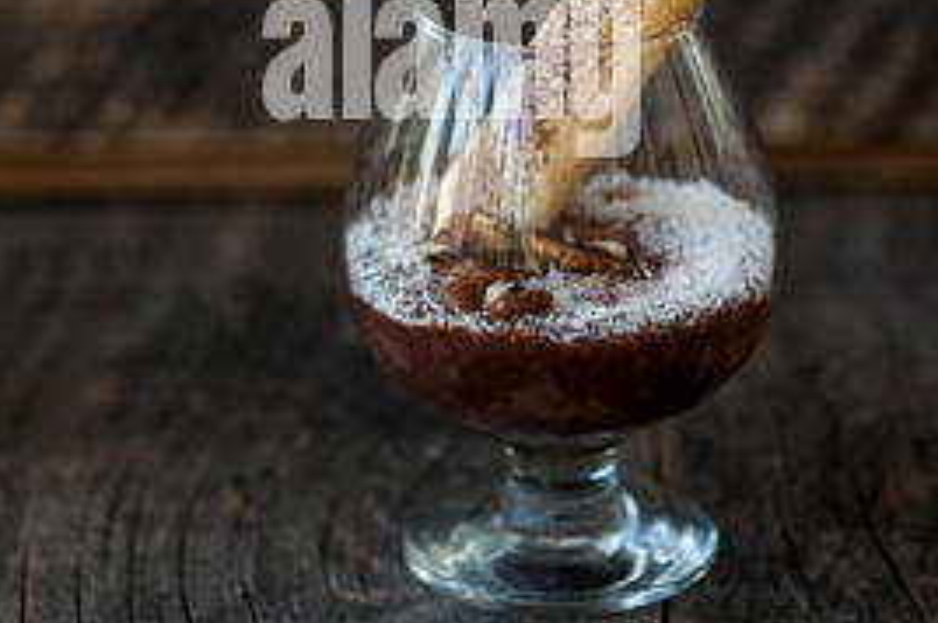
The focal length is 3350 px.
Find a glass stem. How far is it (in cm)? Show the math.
Location: (565, 498)
Opposite edges: (547, 439), (579, 558)
Span in the image = sqrt((579 - 547)^2 + (558 - 439)^2) = 123 px
Actual span ≈ 2.6 cm
Distance = focal length * actual span / span in the image = 3350 * 2.6 / 123 = 70.8 cm
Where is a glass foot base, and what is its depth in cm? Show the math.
Location: (565, 558)
Opposite edges: (407, 558), (715, 551)
Span in the image = sqrt((715 - 407)^2 + (558 - 551)^2) = 308 px
Actual span ≈ 6.5 cm
Distance = focal length * actual span / span in the image = 3350 * 6.5 / 308 = 70.7 cm
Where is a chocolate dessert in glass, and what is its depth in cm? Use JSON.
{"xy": [565, 260], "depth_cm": 67.8}
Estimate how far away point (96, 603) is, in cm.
70.2
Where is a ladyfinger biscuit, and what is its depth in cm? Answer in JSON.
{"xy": [579, 71], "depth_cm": 67.2}
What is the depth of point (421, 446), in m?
0.77
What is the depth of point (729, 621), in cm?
68.8
